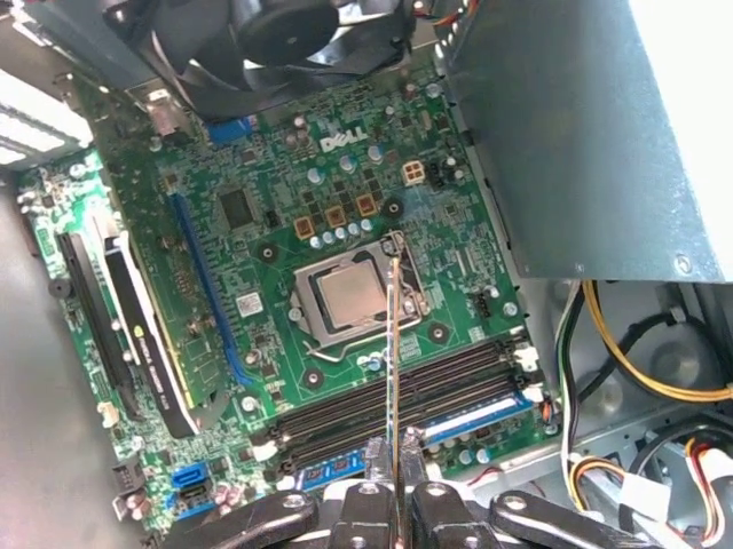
Find which of the surface at [590, 366] and the surface at [678, 127] lies farther from the camera.
the surface at [590, 366]
Between the surface at [586, 116] and the motherboard @ [266, 300], how far is it?
179 mm
How far from the camera would you say the motherboard @ [266, 300] is?
255 mm
